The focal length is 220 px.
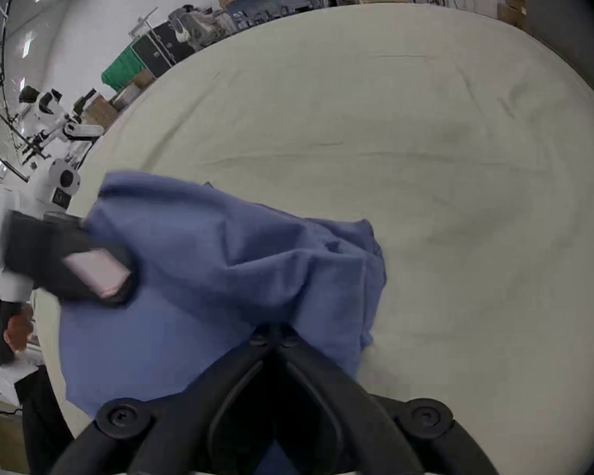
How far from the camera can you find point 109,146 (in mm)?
514

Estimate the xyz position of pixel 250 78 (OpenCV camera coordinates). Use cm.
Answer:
(-7.5, -28.2, 31.8)

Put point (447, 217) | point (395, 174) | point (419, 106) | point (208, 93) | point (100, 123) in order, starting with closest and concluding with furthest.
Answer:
point (447, 217) < point (395, 174) < point (419, 106) < point (208, 93) < point (100, 123)

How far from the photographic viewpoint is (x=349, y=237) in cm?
13.3

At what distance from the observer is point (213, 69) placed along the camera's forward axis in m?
0.464

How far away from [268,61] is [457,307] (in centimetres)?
47.5

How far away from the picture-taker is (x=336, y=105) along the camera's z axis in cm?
20.5

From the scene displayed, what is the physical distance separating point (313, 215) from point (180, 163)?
0.205 metres

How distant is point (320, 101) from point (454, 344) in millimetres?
250

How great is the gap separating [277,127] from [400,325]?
211mm

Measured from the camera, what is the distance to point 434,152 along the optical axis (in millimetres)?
146

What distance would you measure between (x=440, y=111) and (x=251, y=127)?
0.206 m

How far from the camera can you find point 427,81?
188 mm

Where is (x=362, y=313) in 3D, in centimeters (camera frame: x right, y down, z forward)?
(3.5, 4.0, 10.9)

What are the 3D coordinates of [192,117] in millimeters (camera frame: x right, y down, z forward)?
(-175, -207, 313)

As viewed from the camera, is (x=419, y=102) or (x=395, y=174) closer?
(x=395, y=174)

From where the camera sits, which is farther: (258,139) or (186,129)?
(186,129)

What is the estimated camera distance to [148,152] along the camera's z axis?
31.2cm

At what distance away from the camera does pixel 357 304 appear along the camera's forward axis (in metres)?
0.108

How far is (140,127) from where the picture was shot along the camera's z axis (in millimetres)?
431

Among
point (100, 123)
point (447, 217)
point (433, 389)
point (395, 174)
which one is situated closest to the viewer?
point (433, 389)

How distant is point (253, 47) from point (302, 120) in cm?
50.1

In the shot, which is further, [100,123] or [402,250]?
[100,123]
